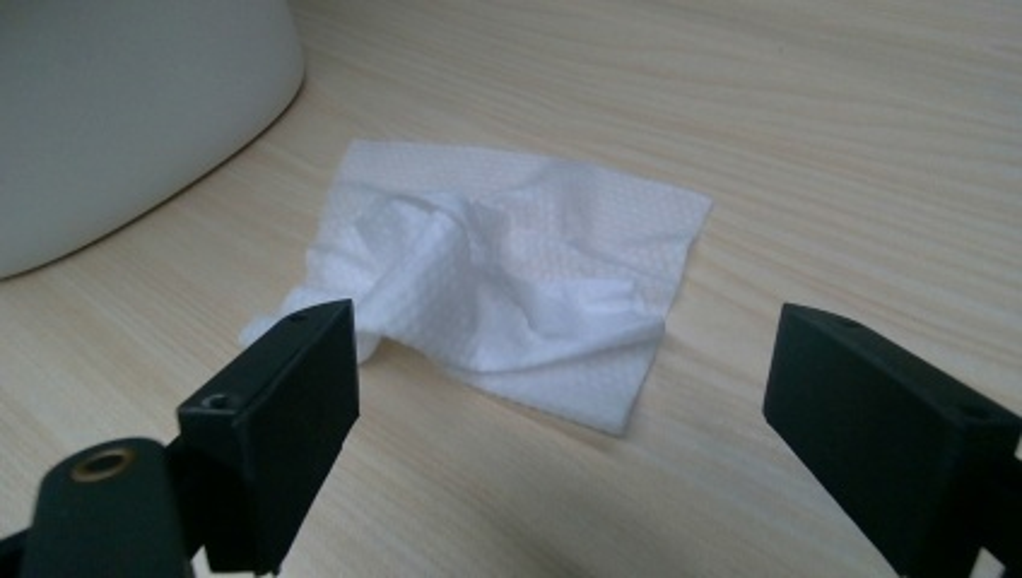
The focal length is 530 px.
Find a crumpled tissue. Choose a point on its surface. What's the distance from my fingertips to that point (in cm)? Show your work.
Where the fingertips would meet: at (551, 319), depth ≈ 11.2 cm
Crumpled tissue: at (507, 278), depth ≈ 16.5 cm
Forward = object depth - fingertip depth = 16.5 - 11.2 = 5.3 cm
Right of the fingertips ≈ -1.0 cm
Down from the fingertips ≈ -1.0 cm
Total distance = sqrt(forward^2 + right^2 + down^2) = sqrt(5.3^2 + (-1.0)^2 + (-1.0)^2) = 5.5 cm
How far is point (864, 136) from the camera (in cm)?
20.0
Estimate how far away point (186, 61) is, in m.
0.18
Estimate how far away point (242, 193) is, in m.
0.20
